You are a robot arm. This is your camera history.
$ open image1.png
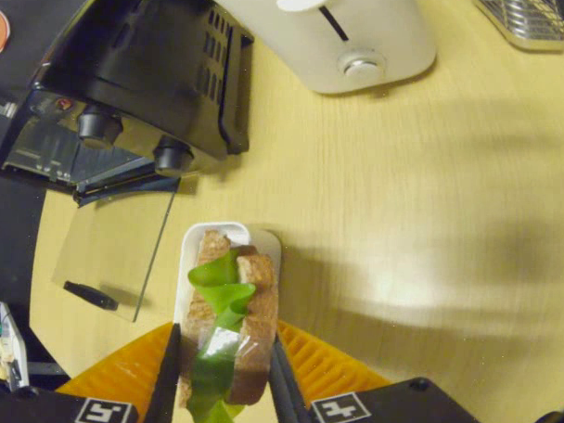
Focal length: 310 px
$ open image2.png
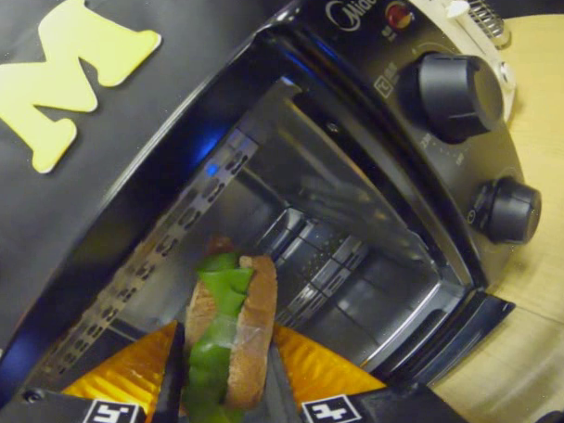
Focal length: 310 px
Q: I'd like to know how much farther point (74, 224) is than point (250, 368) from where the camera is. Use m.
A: about 0.351 m
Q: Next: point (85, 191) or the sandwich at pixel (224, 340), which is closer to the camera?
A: the sandwich at pixel (224, 340)
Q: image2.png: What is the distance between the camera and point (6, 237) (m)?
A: about 0.396 m
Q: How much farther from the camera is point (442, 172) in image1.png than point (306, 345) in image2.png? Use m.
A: 0.079 m
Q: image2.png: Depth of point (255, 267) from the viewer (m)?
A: about 0.127 m
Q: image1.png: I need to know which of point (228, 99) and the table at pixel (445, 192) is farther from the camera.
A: point (228, 99)
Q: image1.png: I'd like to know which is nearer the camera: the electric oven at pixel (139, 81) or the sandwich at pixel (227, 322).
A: the sandwich
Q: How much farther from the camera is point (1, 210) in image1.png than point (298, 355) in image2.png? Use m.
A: 0.734 m
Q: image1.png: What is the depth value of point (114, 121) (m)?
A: about 0.166 m
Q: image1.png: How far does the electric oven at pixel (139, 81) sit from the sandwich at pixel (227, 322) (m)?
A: about 0.185 m
